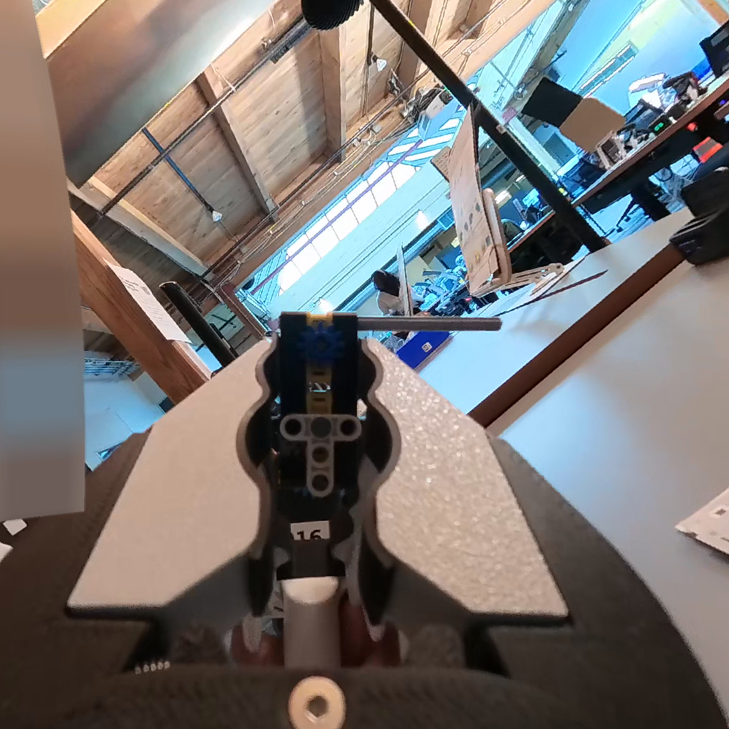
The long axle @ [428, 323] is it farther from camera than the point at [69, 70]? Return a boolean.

False

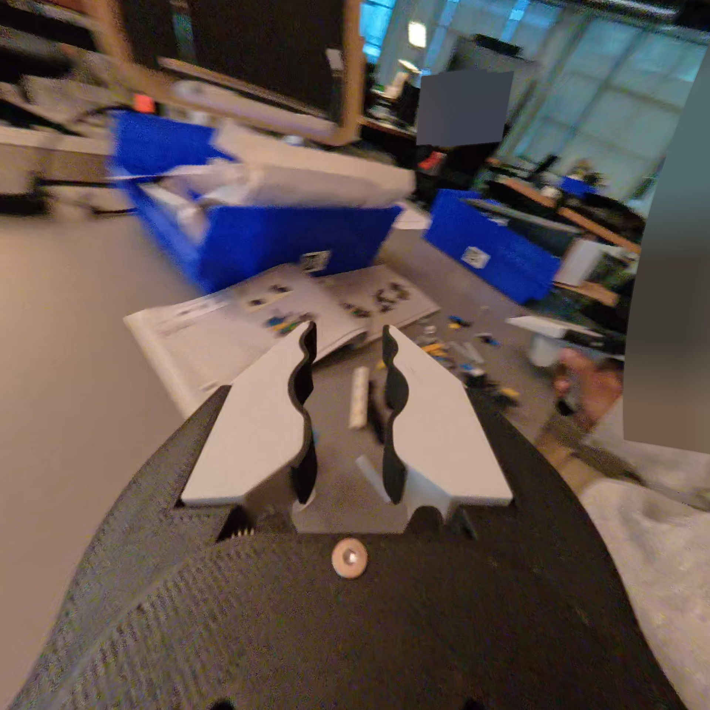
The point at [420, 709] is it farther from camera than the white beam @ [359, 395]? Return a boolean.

False

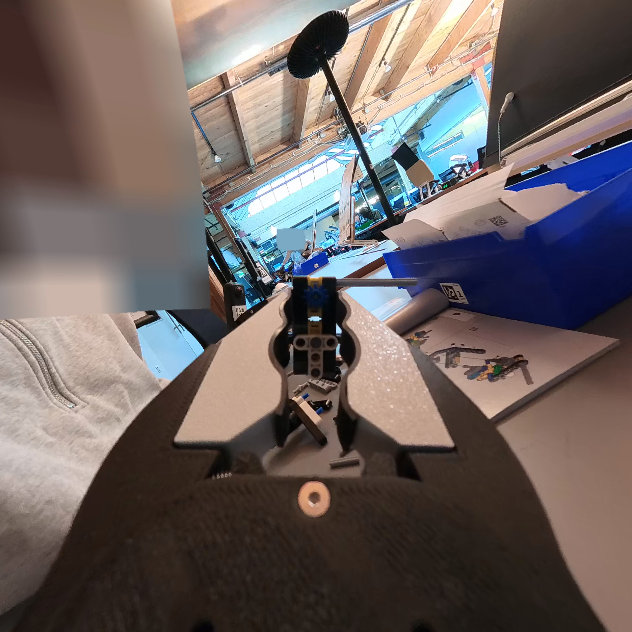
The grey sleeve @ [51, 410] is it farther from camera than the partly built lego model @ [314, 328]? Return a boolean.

True

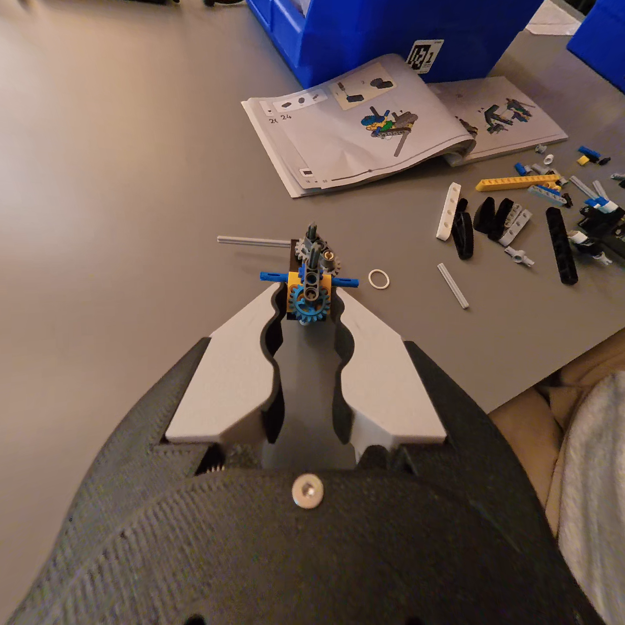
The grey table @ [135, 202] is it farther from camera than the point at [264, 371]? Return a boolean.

True

